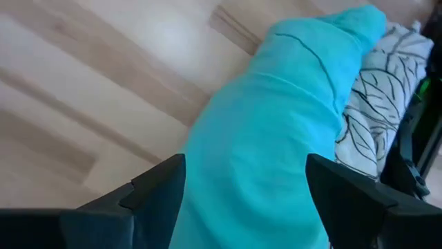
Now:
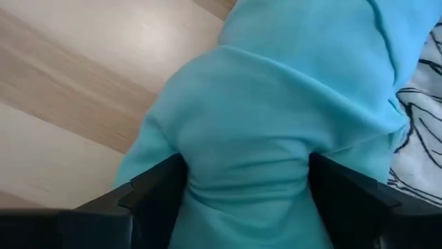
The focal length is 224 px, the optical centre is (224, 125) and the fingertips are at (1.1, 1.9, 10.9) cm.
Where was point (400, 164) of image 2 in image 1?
[340, 150]
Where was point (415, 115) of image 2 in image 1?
[350, 122]
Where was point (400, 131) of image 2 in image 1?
[341, 130]
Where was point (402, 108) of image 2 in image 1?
[342, 117]
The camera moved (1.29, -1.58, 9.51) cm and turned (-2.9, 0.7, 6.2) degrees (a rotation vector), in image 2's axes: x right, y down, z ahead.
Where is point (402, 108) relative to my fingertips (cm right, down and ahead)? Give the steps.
Match in image 1: (342, 117)
Lens distortion: small
With the camera's turn undone = (342, 117) rotated by (2.9, -0.7, -6.2) degrees = (337, 93)
Shift in x = 337 - 402 = -65 px
Pixels from centre = 337 - 224 = 113 px
Depth = (focal length * move right - pixels from centre * move ahead) / shift = (224 * 1.29 - 113 * 9.51) / (-65) = (288.96 - 1074.63) / (-65) = -785.67 / (-65) = 12.1 cm
Right of the camera ≈ 9.8 cm
Down from the camera ≈ -0.9 cm
From the fingertips = (right, down, depth) - fingertips = (9.8, -0.9, 12.1) - (1.1, 1.9, 10.9) = (8.7, -2.8, 1.2) cm
Between the fingers? no
